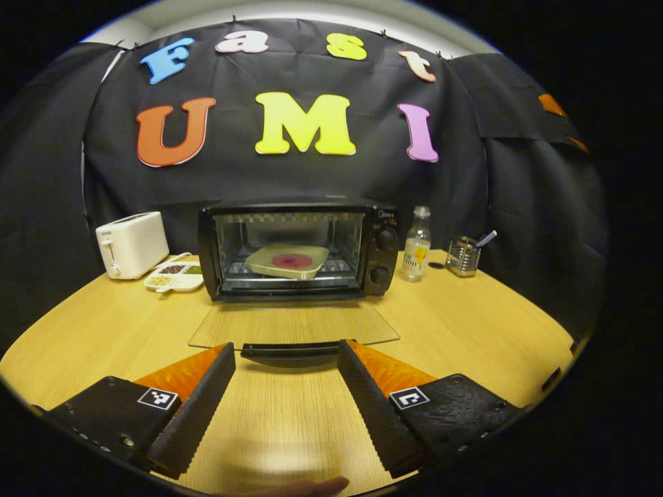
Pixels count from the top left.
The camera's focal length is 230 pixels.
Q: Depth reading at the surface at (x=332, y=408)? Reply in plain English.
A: The depth is 17.0cm.
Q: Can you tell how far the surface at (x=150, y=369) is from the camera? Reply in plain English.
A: 16.4cm or so.
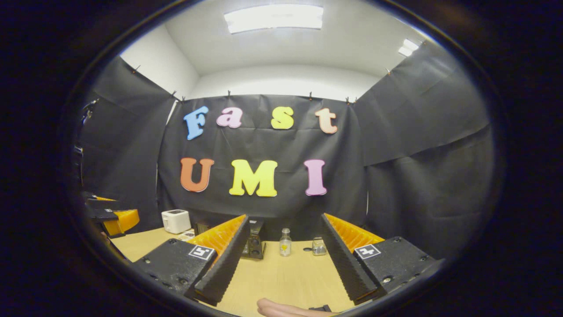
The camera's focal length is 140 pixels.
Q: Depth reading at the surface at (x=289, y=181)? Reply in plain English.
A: The depth is 101.3cm.
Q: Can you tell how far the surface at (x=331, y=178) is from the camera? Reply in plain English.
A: 102.5cm or so.
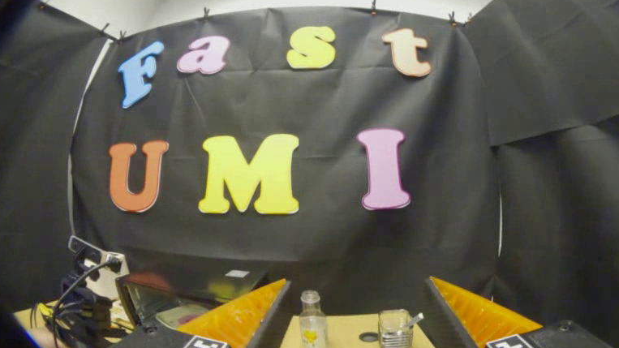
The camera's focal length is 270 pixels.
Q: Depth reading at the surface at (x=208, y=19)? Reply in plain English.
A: The depth is 96.5cm.
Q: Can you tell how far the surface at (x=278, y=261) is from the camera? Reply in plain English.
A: 80.4cm or so.
